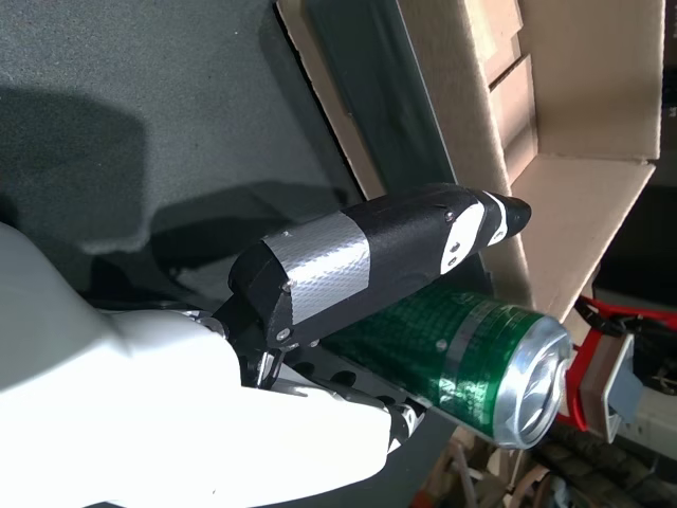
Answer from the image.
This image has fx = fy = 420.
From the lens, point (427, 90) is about 16.4 cm away.
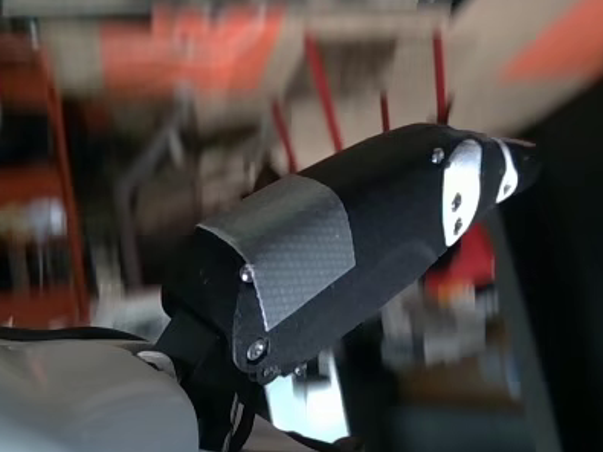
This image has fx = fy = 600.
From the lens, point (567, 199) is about 291.9 cm away.
